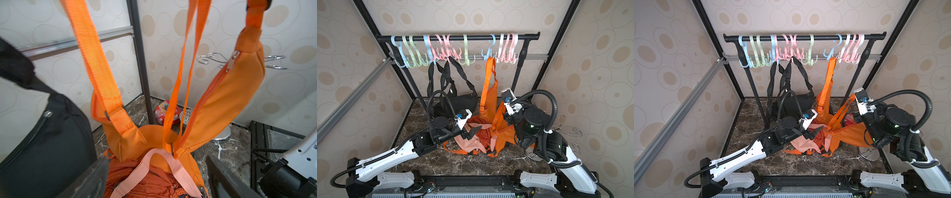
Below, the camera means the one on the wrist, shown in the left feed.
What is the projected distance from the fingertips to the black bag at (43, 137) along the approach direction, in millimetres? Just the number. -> 75
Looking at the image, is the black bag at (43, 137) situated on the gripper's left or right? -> left
